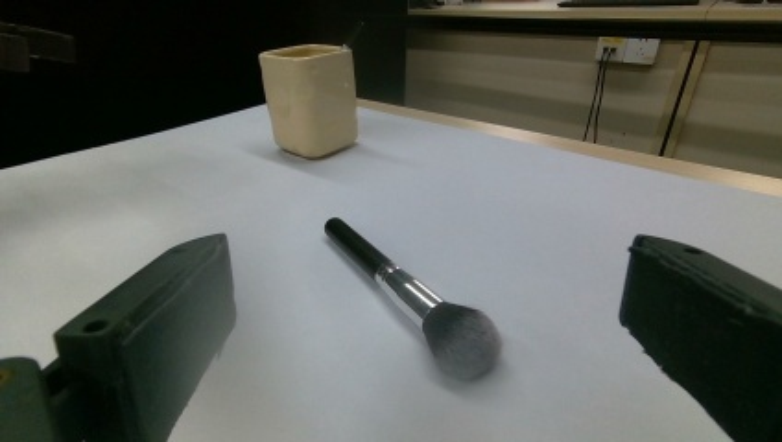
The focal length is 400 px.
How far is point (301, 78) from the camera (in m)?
0.398
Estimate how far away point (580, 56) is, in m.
1.321
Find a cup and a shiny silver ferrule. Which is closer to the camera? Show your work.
Cup: pixel (308, 69), depth: about 39.6 cm
Shiny silver ferrule: pixel (414, 299), depth: about 22.2 cm
Depths: 22.2 < 39.6
Closer to the camera: shiny silver ferrule
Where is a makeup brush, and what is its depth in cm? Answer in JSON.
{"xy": [460, 330], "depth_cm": 18.8}
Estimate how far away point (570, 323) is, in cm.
22.1
